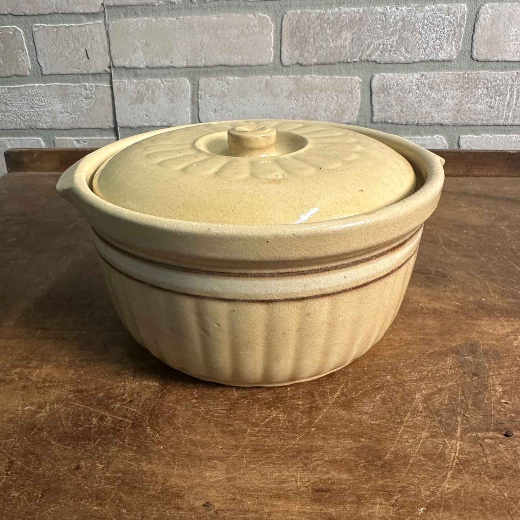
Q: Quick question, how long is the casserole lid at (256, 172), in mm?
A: 192 millimetres or so.
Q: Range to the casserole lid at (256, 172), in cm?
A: Around 49.1 centimetres.
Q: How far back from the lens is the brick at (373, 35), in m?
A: Somewhere near 0.904 metres.
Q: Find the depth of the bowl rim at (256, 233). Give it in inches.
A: I'd estimate 17.3 inches.
